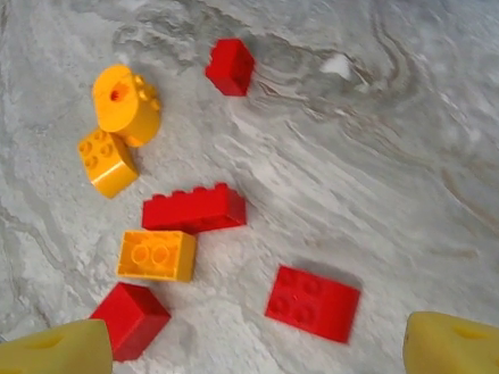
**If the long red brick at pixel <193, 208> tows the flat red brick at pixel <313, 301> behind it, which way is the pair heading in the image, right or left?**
left

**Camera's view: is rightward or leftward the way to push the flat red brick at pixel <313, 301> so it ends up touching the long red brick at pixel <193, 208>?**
leftward

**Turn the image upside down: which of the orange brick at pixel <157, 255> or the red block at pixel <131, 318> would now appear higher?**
the red block

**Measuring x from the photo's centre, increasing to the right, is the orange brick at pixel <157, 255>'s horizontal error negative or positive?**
negative

